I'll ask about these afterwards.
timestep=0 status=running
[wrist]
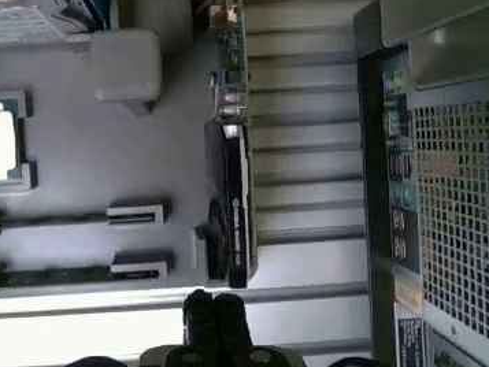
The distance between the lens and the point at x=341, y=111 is 37 cm.
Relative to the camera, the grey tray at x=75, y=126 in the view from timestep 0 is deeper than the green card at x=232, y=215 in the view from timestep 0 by 5 cm.
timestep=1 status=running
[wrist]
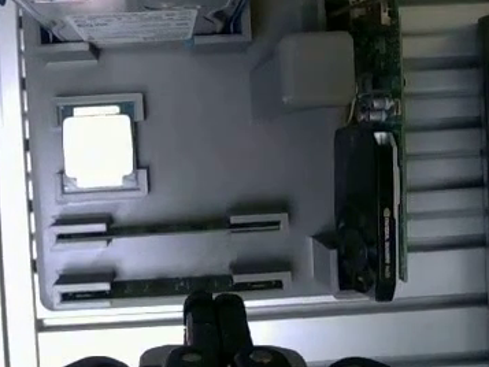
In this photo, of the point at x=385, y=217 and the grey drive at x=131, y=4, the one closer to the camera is the grey drive at x=131, y=4.
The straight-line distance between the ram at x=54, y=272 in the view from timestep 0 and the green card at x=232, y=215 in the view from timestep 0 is 14 cm.
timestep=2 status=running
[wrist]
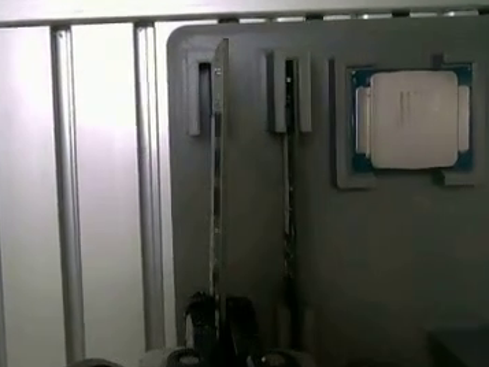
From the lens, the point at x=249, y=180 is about 25 cm away.
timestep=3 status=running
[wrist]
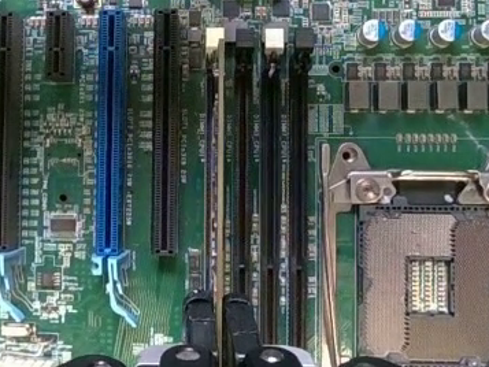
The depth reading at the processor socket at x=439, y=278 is 21 cm.
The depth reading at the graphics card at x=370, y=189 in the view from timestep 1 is 29 cm.
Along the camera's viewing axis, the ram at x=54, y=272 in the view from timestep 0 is 34 cm out.
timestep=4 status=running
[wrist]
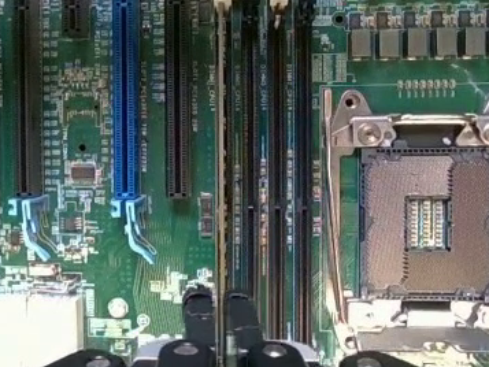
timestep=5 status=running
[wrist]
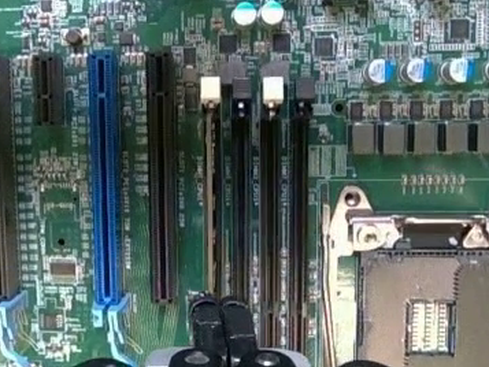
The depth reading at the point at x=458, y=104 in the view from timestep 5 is 20 cm.
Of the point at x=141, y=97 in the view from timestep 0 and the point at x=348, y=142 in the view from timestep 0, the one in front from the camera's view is the point at x=141, y=97 in the view from timestep 0.
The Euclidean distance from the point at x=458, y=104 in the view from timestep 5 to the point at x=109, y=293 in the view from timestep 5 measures 14 cm.
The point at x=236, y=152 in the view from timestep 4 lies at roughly 21 cm from the camera.
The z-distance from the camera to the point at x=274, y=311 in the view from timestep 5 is 20 cm.
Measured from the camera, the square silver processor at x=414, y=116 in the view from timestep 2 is 24 cm away.
